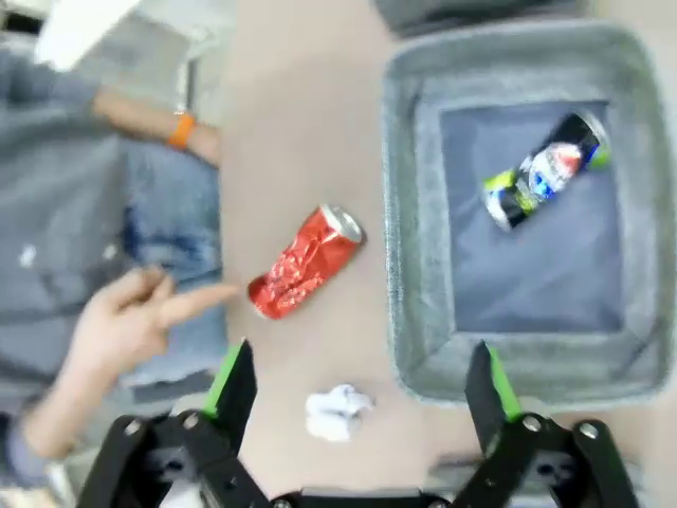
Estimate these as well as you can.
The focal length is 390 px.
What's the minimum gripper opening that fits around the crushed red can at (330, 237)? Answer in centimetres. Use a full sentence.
Edge to edge, the crushed red can at (330, 237) spans 4.9 cm.
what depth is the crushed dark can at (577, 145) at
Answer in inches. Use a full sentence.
Measured from the camera, the crushed dark can at (577, 145) is 9.5 in away.
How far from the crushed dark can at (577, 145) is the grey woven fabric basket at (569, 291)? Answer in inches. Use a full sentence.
The distance separating the grey woven fabric basket at (569, 291) and the crushed dark can at (577, 145) is roughly 4.8 in.
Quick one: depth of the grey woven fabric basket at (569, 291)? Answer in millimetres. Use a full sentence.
The estimated depth of the grey woven fabric basket at (569, 291) from the camera is 287 mm.
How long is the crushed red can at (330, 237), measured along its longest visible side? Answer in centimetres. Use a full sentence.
The object referred to as the crushed red can at (330, 237) is roughly 13.2 cm long.
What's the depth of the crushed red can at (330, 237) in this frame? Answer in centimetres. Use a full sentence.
From where the picture was taken, the crushed red can at (330, 237) is about 34.8 cm away.
